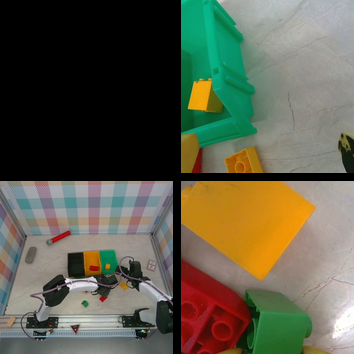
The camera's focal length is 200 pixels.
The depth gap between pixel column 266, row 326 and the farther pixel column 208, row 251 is 3.4 cm.
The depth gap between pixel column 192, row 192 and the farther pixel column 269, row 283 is 3.2 cm.
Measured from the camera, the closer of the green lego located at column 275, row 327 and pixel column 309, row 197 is the green lego located at column 275, row 327.
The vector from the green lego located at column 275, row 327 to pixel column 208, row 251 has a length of 5.5 cm.
